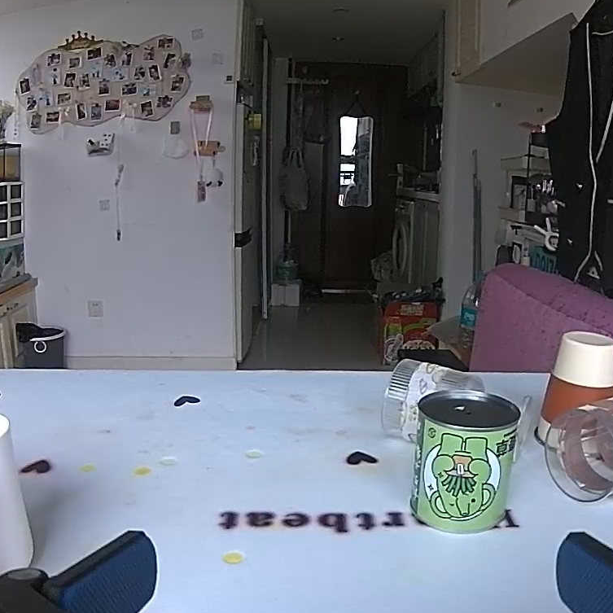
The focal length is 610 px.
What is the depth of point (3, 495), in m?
0.313
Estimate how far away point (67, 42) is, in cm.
238.6
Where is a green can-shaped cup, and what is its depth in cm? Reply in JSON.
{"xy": [468, 461], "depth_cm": 40.3}
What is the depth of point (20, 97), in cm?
245.6
